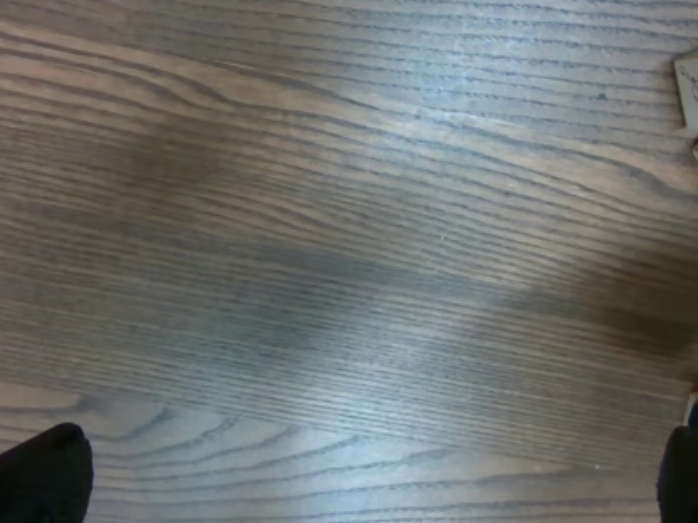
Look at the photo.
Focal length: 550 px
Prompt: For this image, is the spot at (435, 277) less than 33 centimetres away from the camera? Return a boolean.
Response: True

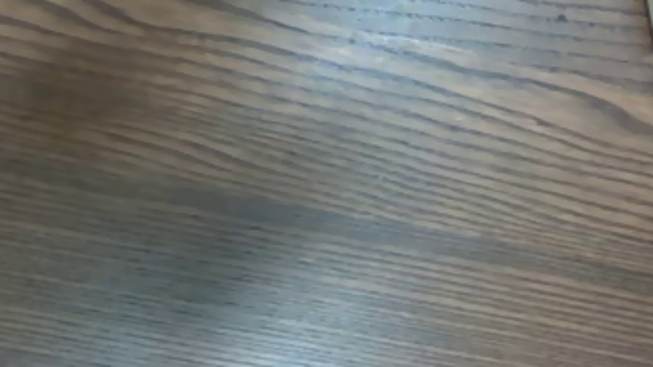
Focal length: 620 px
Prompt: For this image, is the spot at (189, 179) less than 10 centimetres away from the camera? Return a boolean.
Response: False

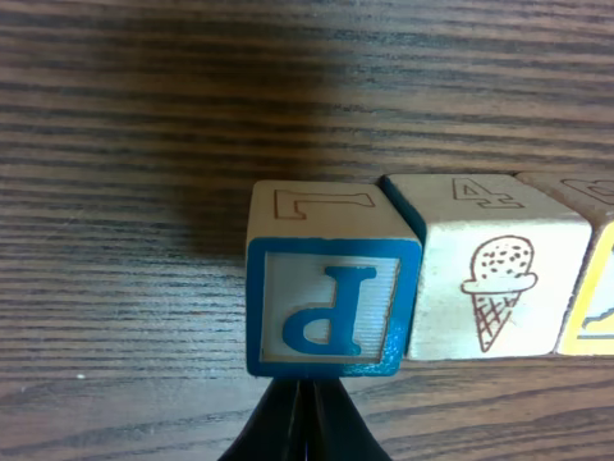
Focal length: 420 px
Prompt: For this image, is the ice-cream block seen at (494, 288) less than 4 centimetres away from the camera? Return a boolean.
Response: False

